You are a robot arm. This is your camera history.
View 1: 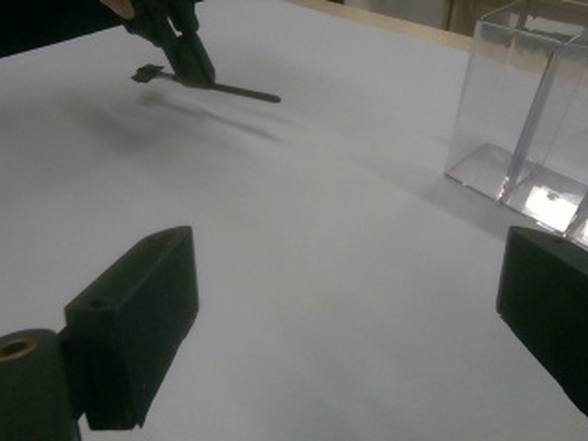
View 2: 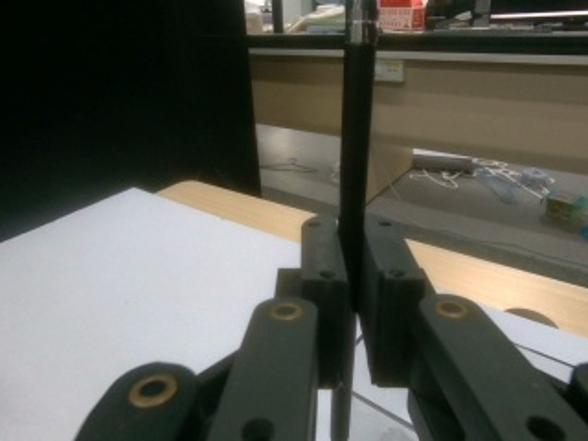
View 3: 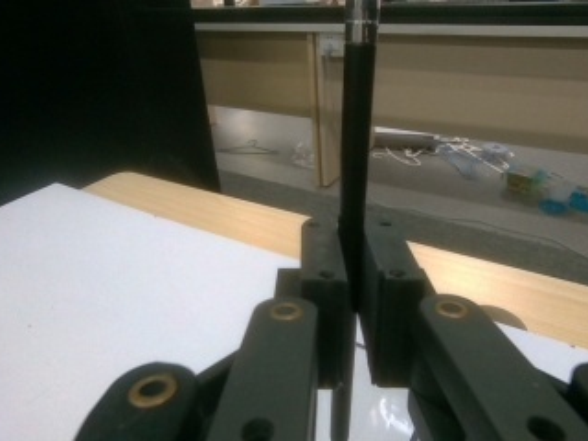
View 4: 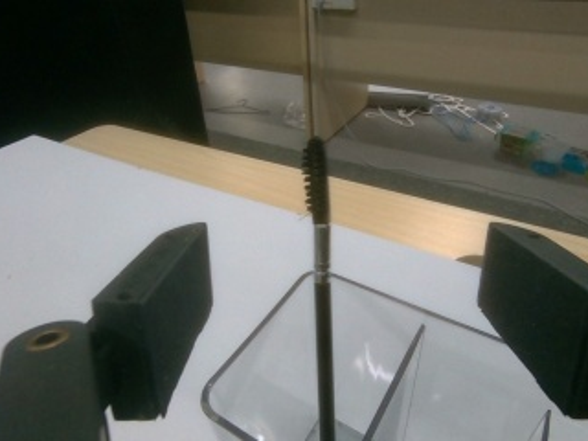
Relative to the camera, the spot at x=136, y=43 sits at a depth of 41 inches.
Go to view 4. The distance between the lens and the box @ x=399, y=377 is 4 inches.
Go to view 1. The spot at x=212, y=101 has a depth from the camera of 14 inches.
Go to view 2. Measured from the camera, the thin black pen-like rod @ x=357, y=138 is 3 inches away.
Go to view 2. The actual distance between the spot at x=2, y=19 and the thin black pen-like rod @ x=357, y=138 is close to 34 inches.
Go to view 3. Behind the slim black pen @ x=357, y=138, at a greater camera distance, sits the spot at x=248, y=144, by 88 inches.
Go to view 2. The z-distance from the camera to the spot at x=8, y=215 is 30 inches.
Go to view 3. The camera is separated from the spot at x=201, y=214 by 19 inches.
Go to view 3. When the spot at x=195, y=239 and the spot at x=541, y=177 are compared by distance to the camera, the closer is the spot at x=195, y=239.
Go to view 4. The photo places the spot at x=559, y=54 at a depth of 44 inches.
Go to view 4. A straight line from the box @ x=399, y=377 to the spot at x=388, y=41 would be 55 inches long.
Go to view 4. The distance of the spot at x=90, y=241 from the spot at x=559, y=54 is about 51 inches.
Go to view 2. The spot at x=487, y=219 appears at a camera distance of 64 inches.
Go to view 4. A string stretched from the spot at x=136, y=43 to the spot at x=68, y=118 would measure 11 inches.
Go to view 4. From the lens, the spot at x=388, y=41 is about 52 inches away.
